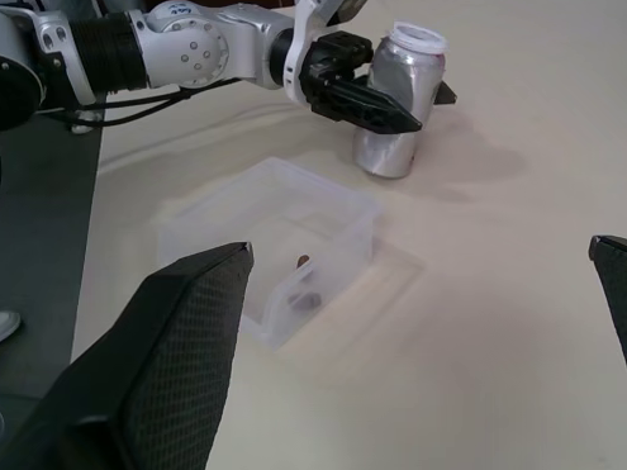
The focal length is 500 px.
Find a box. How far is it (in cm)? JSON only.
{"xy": [274, 242], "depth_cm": 35.7}
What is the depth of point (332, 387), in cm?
27.0
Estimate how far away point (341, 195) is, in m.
0.321
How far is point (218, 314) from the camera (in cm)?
8.2
